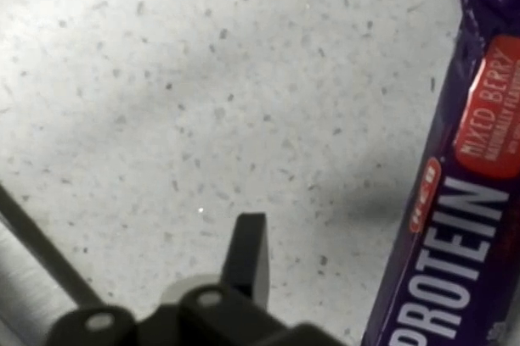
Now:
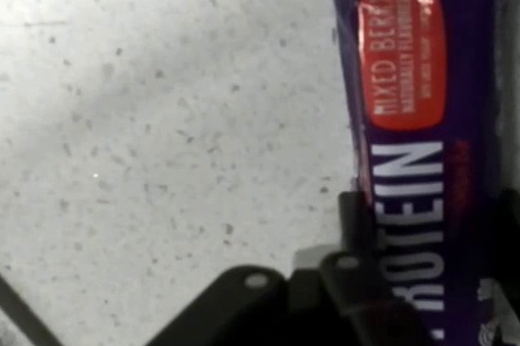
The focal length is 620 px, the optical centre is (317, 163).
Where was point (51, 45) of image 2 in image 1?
[168, 91]
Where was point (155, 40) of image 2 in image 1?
[266, 88]
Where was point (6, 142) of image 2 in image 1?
[119, 179]
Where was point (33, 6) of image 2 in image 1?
[154, 56]
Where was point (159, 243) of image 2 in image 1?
hidden
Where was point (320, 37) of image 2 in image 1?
[421, 87]
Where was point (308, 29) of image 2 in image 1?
[410, 79]
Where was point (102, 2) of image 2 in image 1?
[219, 53]
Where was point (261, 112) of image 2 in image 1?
[361, 154]
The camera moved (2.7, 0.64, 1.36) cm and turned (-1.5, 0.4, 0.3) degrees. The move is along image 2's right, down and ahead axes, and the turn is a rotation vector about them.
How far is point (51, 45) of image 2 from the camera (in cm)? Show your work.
Match in image 1: (168, 91)
Lens distortion: small
Without the rotation = (168, 91) rotated by (1.5, -0.4, -0.3) degrees = (162, 75)
Shift in x = 162 − 51 = 111 px
Pixels from centre = 162 − 317 = -155 px
Depth = (focal length × move right − pixels from centre × move ahead) ÷ shift = (620 × 2.7 − (-155) × 1.36) ÷ 111 = (1674 − (-210.8)) ÷ 111 = 1884.8 ÷ 111 = 17.0 cm
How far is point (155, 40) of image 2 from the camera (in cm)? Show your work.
Match in image 1: (266, 88)
Lens distortion: small
Without the rotation = (266, 88) rotated by (1.5, -0.4, -0.3) degrees = (261, 72)
Shift in x = 261 − 155 = 106 px
Pixels from centre = 261 − 317 = -56 px
Depth = (focal length × move right − pixels from centre × move ahead) ÷ shift = (620 × 2.7 − (-56) × 1.36) ÷ 106 = (1674 − (-76.16)) ÷ 106 = 1750.16 ÷ 106 = 16.5 cm
